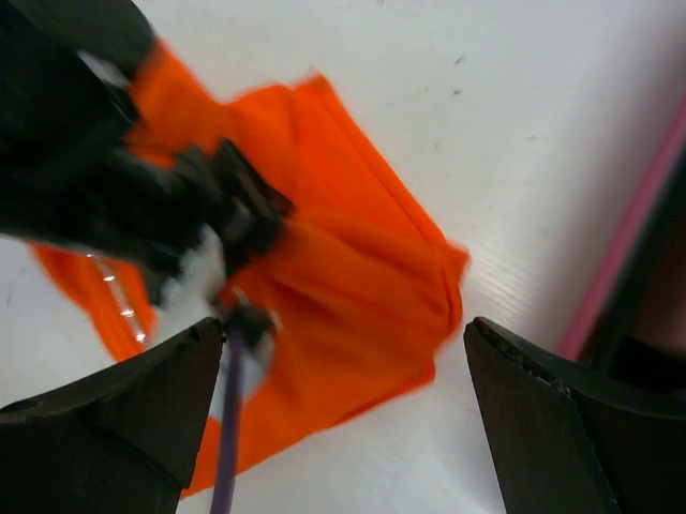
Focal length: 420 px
- How far does the camera sit from the garment at pixel (354, 278)?
1: 13 inches
2: 8 inches
- 1
- Give an estimate of the distance between the garment at pixel (354, 278) and the point at (135, 381).
1: 16 inches
2: 9 inches
- 2
- Along the viewing direction, how far away is the point at (438, 453)?
1: 70 inches
2: 40 inches
3: 22 inches
4: 13 inches
- 4
- Give the depth of the point at (236, 110) relative to the camera.
1: 14 inches
2: 29 inches
- 1
- Work out how far the point at (135, 381) is from the camera's viewpoint.
1: 19 inches
2: 6 inches
3: 4 inches
4: 11 inches
- 3
- What's the depth to the point at (261, 273)?
1: 4 inches
2: 7 inches
3: 24 inches
4: 13 inches
- 4
- Compared with the point at (615, 211), is the point at (89, 209) farther from the camera?
1: Yes
2: No
- 2
